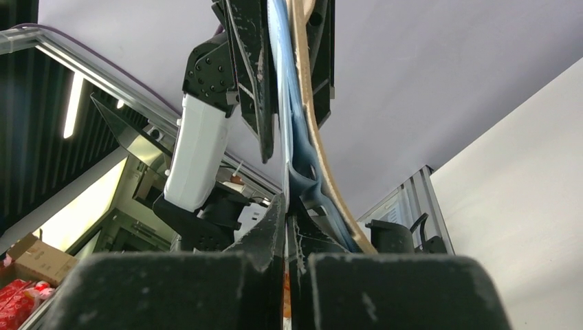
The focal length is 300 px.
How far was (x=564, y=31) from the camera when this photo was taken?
0.495 meters

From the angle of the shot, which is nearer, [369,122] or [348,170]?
[369,122]

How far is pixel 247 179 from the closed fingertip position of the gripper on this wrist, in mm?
641

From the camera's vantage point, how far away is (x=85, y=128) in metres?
3.419

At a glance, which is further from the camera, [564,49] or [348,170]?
[348,170]

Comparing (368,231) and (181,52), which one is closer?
(368,231)

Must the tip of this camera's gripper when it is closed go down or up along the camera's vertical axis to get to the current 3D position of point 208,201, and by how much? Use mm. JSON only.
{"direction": "down", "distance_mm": 37}

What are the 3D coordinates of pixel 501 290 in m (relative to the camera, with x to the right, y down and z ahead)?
(0.273, 0.161, 0.380)

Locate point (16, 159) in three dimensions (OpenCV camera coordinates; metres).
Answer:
(-2.503, -0.057, 2.700)

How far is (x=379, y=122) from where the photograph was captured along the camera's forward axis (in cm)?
65.5

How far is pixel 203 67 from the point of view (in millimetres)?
286

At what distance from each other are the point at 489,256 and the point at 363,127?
350 mm

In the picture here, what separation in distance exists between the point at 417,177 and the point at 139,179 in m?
4.920

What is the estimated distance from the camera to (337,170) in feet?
2.462

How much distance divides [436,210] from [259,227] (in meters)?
0.556

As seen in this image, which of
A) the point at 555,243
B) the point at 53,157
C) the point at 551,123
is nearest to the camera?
the point at 555,243

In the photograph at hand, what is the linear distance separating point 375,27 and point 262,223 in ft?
1.812

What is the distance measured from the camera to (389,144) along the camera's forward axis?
678mm

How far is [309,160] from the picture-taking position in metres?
0.117

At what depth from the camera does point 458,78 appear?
57.0 centimetres

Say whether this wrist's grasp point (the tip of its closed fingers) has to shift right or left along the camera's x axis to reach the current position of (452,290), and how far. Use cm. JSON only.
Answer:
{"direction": "right", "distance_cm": 1.9}

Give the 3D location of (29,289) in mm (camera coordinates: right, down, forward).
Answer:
(-2244, 1067, 2546)

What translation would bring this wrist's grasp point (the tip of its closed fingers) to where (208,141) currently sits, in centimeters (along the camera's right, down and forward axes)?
(-9.8, -4.6, 21.4)

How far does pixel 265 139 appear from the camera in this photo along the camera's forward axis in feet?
0.487

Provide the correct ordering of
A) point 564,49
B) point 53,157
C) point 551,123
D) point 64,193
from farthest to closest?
point 64,193 > point 53,157 > point 564,49 > point 551,123

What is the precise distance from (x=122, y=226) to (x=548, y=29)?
17.389 feet

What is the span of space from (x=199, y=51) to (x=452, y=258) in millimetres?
294
